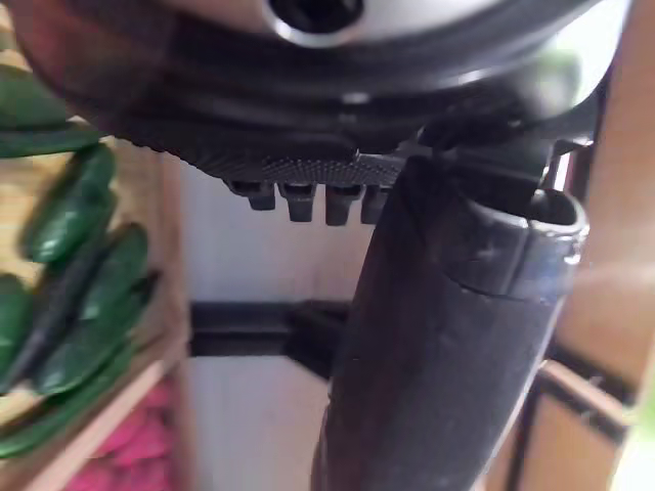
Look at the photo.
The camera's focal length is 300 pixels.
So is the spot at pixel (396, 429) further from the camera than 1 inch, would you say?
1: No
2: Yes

2

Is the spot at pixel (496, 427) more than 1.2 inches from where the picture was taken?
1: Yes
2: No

1

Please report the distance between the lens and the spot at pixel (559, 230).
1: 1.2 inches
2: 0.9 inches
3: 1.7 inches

3

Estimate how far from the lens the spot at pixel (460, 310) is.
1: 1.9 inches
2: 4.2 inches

1

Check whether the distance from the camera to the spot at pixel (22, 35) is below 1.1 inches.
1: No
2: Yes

1

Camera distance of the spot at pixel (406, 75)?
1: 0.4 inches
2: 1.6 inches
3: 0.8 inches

2

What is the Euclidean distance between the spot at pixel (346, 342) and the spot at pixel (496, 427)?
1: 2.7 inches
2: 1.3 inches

2

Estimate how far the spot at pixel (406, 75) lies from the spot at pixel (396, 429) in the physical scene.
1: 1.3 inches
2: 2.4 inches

2

